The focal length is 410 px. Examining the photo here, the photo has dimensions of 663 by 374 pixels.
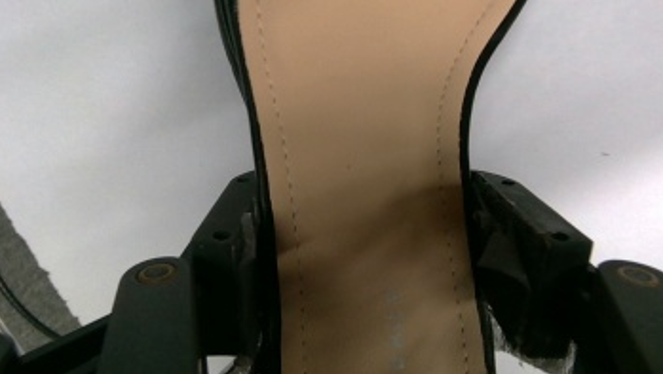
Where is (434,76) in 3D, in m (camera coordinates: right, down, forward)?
(0.024, -0.025, 0.094)

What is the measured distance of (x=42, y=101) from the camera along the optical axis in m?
0.121

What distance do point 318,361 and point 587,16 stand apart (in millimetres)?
129

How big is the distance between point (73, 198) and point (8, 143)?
0.93 inches

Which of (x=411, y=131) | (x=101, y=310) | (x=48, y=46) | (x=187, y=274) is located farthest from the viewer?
(x=101, y=310)

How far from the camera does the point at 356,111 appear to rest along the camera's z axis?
9.2cm

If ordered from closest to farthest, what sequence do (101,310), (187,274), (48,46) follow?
(187,274) → (48,46) → (101,310)

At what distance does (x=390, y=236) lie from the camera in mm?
93

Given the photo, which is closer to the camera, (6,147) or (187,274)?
(187,274)

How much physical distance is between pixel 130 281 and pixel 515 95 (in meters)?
0.120

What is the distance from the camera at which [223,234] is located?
0.076m

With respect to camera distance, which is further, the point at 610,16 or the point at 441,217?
the point at 610,16

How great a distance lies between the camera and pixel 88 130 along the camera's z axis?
124mm

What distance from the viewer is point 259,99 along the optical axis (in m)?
0.088

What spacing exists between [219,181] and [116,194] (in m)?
0.032

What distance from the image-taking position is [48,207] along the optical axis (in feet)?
0.422

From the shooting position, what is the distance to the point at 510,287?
7.9 centimetres

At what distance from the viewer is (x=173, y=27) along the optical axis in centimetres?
11.8

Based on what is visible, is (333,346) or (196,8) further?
(196,8)

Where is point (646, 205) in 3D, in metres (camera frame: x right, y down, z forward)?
(0.113, 0.007, 0.145)

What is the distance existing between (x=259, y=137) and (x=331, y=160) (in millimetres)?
16

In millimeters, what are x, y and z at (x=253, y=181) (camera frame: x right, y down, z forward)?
(-18, -1, 97)

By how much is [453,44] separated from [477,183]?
1.29 inches
